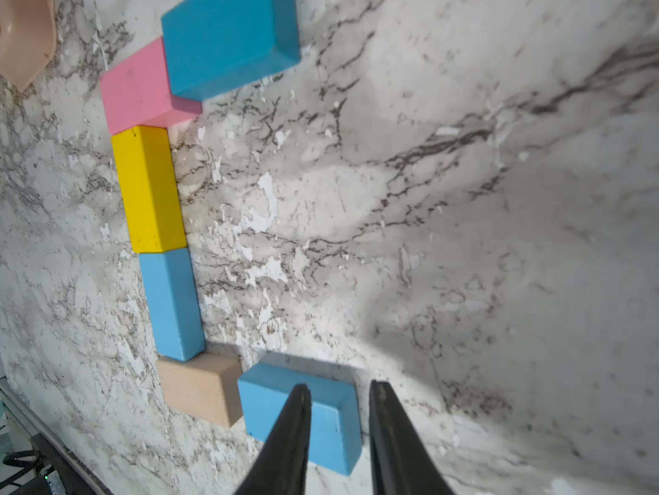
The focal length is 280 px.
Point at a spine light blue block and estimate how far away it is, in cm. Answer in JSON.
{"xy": [172, 304], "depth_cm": 15.2}
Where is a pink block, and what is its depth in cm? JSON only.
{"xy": [132, 85], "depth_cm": 13.6}
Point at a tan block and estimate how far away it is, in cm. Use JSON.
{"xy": [198, 392], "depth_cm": 15.3}
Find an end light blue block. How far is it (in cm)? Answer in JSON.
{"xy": [334, 423], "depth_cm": 11.2}
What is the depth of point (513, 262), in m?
0.084
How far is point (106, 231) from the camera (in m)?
0.209
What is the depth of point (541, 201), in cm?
7.8
